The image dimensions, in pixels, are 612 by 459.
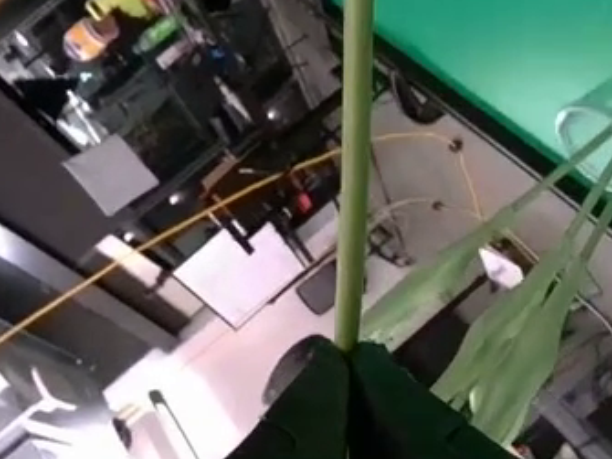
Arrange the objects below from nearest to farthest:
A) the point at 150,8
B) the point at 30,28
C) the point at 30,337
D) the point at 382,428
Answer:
1. the point at 382,428
2. the point at 150,8
3. the point at 30,28
4. the point at 30,337

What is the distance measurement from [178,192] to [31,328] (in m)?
1.59

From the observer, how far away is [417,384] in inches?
3.22

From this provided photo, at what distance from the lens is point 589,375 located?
10.491 ft

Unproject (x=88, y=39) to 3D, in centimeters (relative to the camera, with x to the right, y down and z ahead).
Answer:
(-105.2, -91.5, 289.0)

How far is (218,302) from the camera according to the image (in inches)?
207.14

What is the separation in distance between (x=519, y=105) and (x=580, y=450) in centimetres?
297.0

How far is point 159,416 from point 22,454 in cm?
145.1

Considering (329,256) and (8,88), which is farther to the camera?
(329,256)

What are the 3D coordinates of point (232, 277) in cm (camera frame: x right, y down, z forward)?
(-64.5, 42.3, 519.4)

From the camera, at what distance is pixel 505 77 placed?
56.2 centimetres

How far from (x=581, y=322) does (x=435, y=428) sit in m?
3.60

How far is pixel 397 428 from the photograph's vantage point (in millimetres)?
71

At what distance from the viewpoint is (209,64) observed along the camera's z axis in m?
2.51

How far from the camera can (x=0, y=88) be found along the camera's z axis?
3396 millimetres

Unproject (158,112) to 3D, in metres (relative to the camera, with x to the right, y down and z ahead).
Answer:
(-0.983, -0.770, 3.956)

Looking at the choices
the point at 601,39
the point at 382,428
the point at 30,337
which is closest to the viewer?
the point at 382,428

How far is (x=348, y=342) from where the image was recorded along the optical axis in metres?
0.10

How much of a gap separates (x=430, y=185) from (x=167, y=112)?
181.8 centimetres

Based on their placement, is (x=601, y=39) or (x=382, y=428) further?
(x=601, y=39)

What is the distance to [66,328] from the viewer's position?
458.5 centimetres

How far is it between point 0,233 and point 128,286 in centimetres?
114.6

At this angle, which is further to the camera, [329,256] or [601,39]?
[329,256]
